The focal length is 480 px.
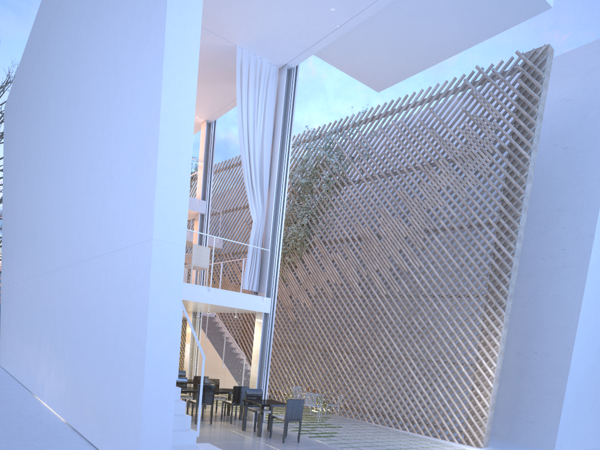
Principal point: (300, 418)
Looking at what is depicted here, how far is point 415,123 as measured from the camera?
598 cm

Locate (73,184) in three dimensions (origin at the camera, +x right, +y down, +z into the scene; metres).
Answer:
(-1.93, -2.00, 4.12)

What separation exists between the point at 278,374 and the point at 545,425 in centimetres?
403

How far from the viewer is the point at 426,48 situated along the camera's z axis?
4.79 metres

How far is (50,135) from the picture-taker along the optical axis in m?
4.92

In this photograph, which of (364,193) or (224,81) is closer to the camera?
(224,81)

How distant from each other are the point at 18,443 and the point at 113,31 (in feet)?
9.40

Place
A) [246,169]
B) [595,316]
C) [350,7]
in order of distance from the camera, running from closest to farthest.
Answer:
[350,7] < [246,169] < [595,316]

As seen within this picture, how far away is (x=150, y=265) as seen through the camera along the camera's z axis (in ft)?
8.70

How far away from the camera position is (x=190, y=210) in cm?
652

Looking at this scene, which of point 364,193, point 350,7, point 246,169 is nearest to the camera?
point 350,7

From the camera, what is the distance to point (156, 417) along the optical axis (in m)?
2.82

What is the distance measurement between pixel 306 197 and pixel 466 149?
2.63m

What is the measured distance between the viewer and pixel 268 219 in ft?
17.1

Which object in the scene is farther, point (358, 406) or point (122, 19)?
point (358, 406)

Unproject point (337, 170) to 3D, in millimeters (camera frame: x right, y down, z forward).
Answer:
(528, -3521, 6844)

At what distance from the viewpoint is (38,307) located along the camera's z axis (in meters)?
5.51

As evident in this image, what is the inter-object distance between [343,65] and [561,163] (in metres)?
2.77

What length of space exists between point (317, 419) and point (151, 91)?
4.10 m

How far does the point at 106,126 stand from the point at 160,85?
1032 millimetres

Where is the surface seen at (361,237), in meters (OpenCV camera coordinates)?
(0.84, -2.46, 6.54)

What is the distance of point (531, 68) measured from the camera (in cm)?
499

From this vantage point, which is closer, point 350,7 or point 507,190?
point 350,7
